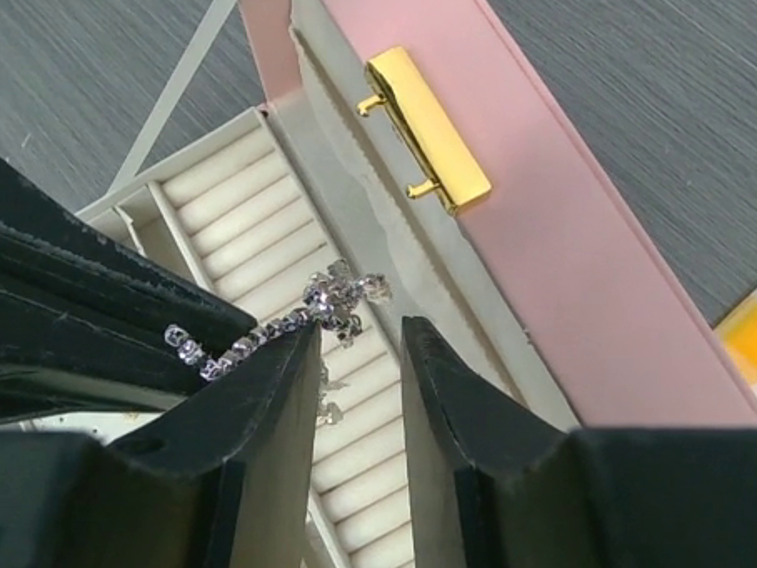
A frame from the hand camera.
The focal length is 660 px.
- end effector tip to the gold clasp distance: 0.06 metres
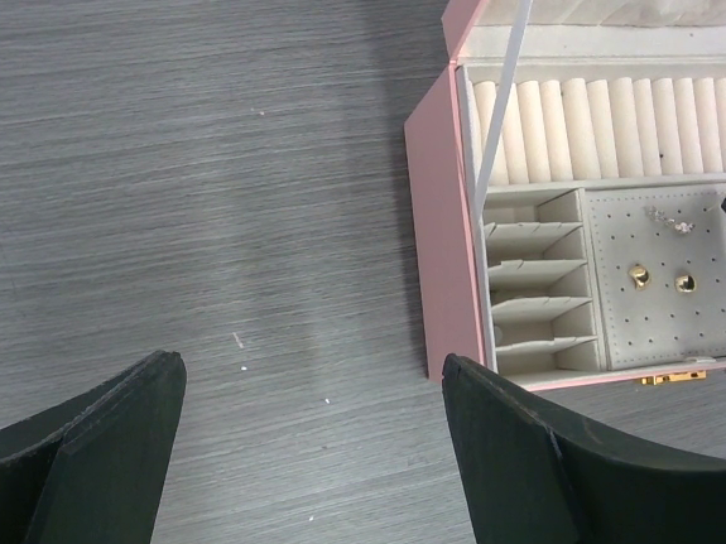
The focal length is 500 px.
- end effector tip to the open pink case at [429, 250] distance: 0.17 metres
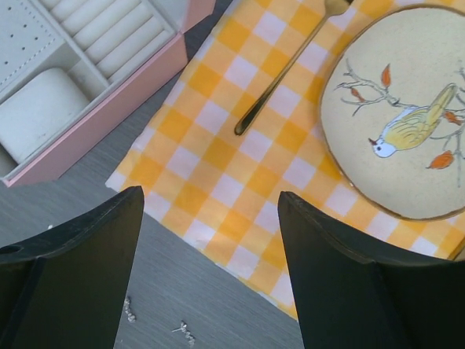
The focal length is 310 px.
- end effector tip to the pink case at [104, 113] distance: 0.13 metres
